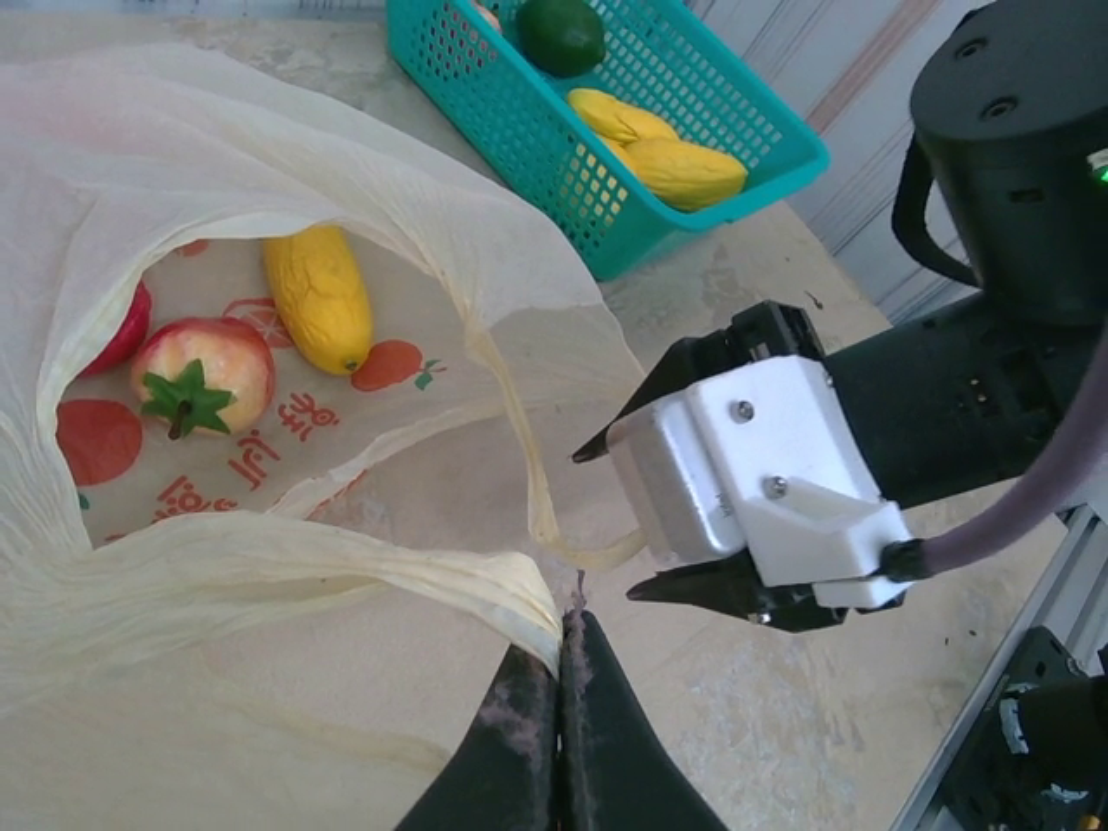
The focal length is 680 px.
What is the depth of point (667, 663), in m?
0.38
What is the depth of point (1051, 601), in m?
0.56
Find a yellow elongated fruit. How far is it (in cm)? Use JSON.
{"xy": [321, 295], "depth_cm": 35.8}
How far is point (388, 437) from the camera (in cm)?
36.3
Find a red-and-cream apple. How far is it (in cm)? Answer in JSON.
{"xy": [205, 378], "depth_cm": 30.0}
